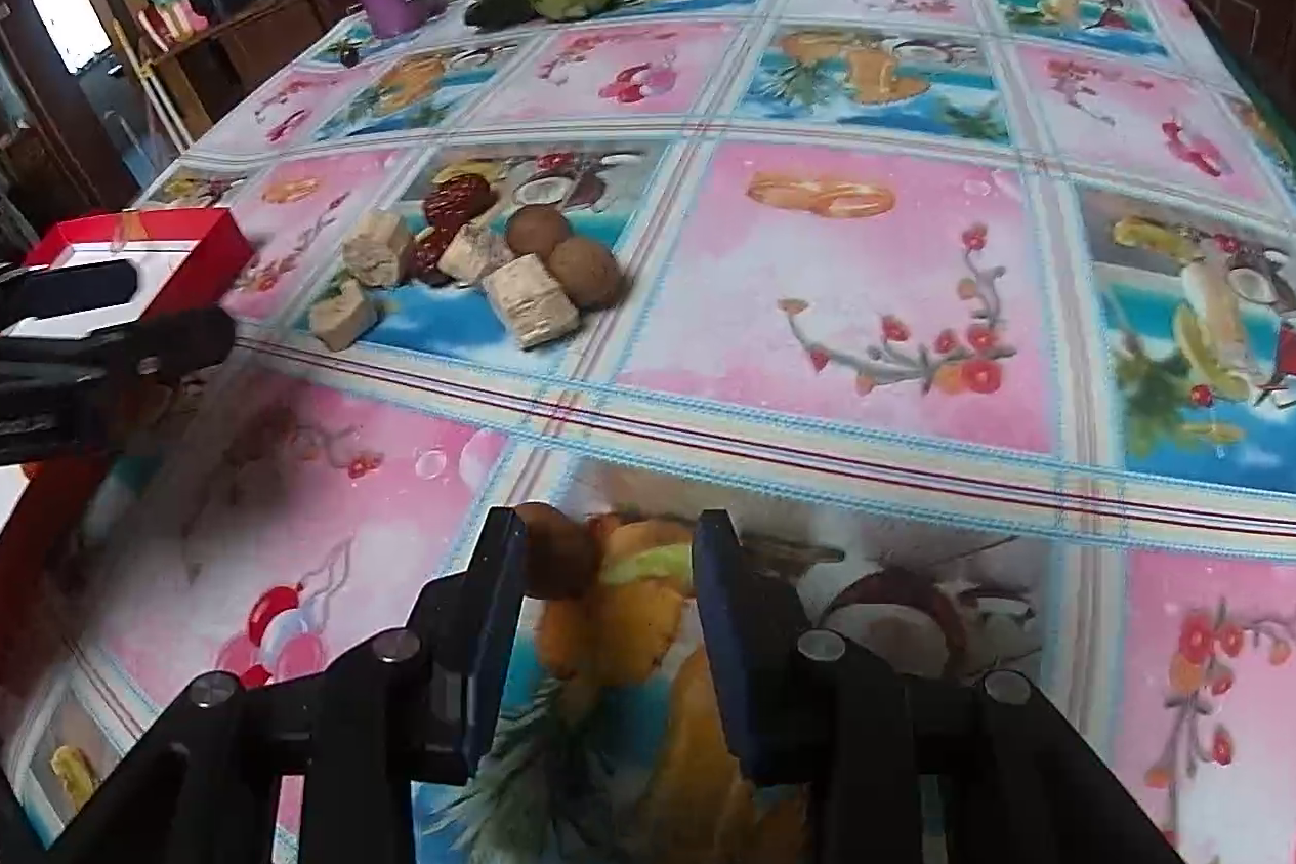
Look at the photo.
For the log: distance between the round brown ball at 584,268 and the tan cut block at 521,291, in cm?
2.1 cm
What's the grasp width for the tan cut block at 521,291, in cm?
2.0 cm
